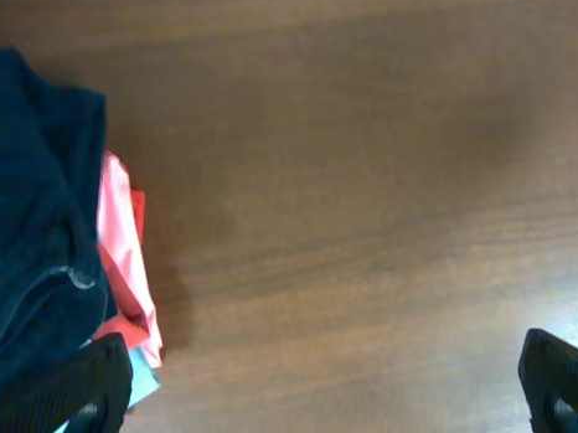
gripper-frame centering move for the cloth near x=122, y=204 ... 189 mm to the left, 85 mm down
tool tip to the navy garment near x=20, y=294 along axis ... 105 mm
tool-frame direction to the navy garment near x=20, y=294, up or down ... Down
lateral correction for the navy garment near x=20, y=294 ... Left
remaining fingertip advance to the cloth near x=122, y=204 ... 262 mm
